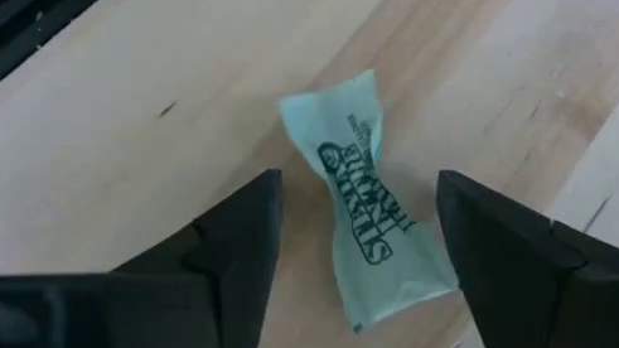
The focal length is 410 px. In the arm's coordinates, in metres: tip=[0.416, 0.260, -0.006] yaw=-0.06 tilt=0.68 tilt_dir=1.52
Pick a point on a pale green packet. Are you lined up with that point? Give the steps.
Pale green packet: pixel (396, 274)
Where the gripper would land if lowered vertically: (370, 191)
Offset right in the image ≈ 0.005 m
Offset up in the image ≈ -0.020 m
Image right, in the arm's axes = (cos(yaw), sin(yaw)) = (cos(-0.06), sin(-0.06)) = (0.998, -0.060)
Image up, in the arm's axes = (-sin(yaw), cos(yaw)) = (0.060, 0.998)
Move = offset right × image right + offset up × image up = 0.005 × (0.998, -0.060) + (-0.020) × (0.060, 0.998) = (0.004, -0.020) m
Goal = tip + move = (0.416, 0.260) + (0.004, -0.020) = (0.420, 0.240) m
Distance to move = √(0.004² + (-0.020)²) = 0.02040 m
Lined up (within 0.02 m)? 0.02040 ≥ 0.02, so no
